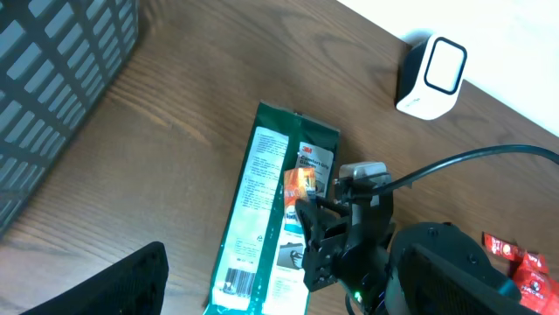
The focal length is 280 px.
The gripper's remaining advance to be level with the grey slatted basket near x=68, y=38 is 16 centimeters.
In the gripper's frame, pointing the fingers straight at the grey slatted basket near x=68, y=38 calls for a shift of 16 centimeters to the left and 6 centimeters up.
